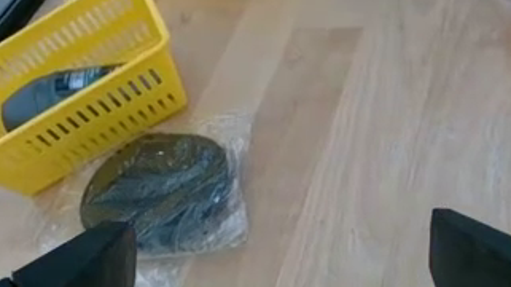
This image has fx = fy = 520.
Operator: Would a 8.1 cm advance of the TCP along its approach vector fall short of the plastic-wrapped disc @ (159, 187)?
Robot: Yes
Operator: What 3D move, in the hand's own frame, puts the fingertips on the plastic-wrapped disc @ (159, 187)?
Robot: The gripper should go 0.051 m to the left, 0.071 m down and 0.171 m forward.
